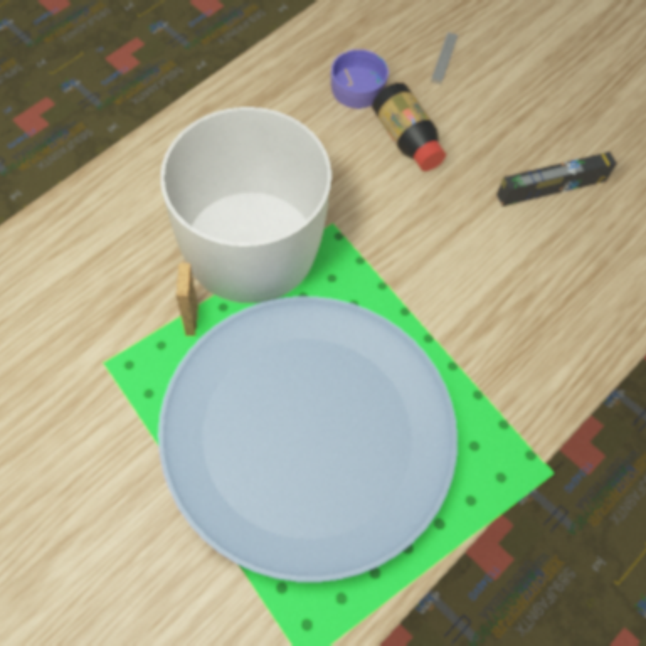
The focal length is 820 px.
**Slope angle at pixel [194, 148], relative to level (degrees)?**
89

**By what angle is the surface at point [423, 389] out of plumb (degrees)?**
67

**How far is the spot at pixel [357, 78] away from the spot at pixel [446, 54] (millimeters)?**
106

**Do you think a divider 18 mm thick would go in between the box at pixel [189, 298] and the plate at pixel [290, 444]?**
no

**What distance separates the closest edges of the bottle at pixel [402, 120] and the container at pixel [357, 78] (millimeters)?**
13

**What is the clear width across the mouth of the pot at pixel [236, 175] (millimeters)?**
141

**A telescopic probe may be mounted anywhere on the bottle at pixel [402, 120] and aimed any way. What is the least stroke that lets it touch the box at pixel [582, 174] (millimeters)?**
61

